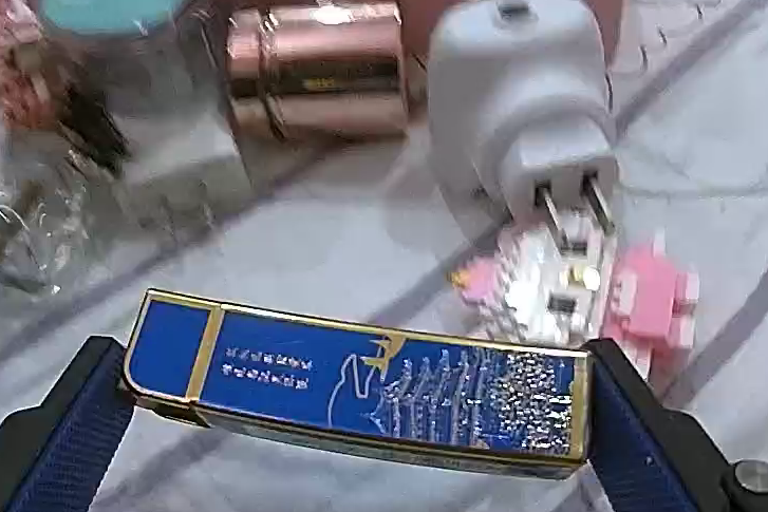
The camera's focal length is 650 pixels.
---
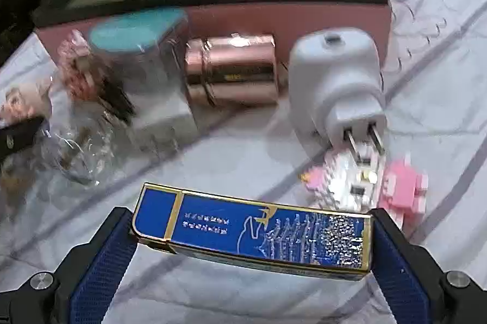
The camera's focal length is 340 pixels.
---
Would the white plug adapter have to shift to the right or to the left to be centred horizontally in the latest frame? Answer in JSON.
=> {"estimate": "left"}
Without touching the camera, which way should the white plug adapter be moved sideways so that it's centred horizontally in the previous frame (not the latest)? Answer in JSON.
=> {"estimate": "left"}
